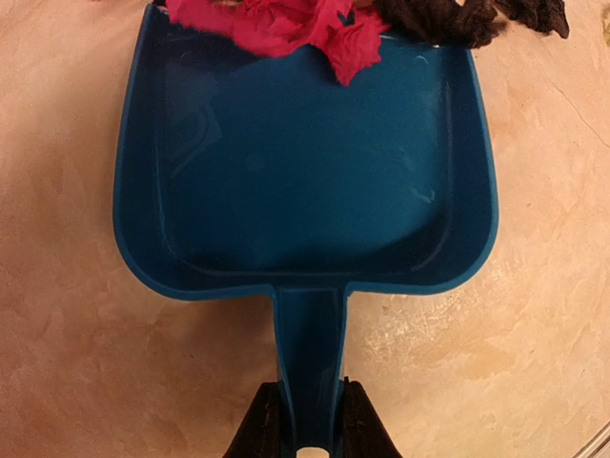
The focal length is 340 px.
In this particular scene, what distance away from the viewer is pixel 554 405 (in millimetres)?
121

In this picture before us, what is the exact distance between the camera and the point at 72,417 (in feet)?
0.355

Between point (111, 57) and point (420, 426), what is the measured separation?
198mm

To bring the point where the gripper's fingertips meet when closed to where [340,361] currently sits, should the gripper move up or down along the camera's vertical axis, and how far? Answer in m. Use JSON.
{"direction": "up", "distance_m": 0.018}

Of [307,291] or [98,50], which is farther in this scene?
[98,50]

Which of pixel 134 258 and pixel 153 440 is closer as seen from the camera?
pixel 134 258

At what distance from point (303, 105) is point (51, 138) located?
105 mm

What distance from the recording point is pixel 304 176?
10.9cm

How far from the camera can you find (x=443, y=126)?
11.3 centimetres

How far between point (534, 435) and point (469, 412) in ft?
0.172

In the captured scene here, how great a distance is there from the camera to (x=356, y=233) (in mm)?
110

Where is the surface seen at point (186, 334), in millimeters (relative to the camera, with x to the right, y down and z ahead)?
(-43, 37, 112)

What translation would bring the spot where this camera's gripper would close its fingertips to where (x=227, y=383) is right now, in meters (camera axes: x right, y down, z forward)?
(-0.030, 0.005, 0.018)

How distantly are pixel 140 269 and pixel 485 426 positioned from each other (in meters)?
0.152

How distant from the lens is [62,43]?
108mm

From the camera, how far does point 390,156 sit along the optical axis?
0.111 metres

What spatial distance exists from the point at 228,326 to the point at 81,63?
0.125m

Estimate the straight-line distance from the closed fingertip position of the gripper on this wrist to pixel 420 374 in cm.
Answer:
4.9

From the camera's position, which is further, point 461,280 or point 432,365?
point 432,365

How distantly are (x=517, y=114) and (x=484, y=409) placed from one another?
0.422ft

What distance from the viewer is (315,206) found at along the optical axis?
4.30 inches

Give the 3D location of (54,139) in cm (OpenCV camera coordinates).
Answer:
(-10.3, -3.7, 10.9)

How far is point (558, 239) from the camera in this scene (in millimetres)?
121

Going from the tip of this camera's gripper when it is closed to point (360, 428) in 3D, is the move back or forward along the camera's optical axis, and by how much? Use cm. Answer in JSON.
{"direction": "back", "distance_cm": 2.8}

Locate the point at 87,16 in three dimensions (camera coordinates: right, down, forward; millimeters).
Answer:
(-100, -97, 109)
